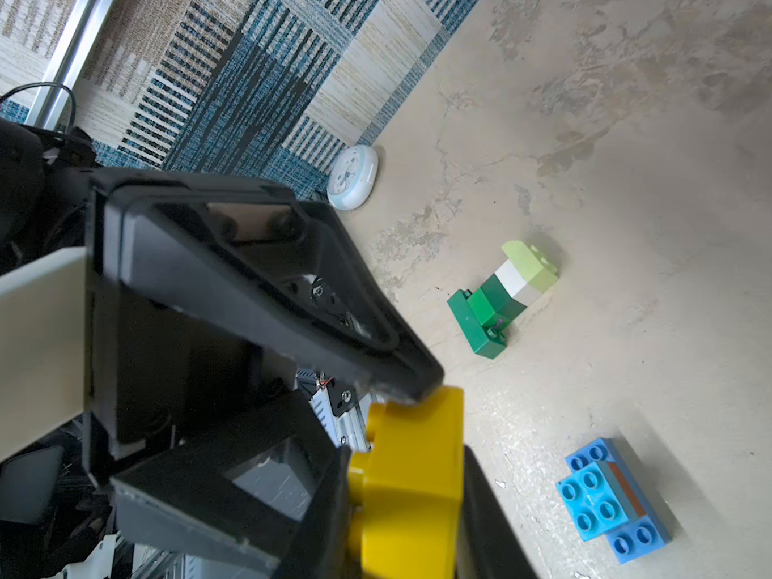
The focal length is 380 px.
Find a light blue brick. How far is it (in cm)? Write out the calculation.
Position in the image: (598, 506)
Edge pixels: (569, 513), (620, 486)
Size in the image = sqrt((620 - 569)**2 + (513 - 486)**2) = 58 px
True size ~ 3.6 cm
Distance = focal length * true size / size in the image = 380 * 3.6 / 58 = 23.6 cm
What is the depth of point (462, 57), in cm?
56.3
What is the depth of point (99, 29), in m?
0.486
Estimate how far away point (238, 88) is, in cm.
60.3
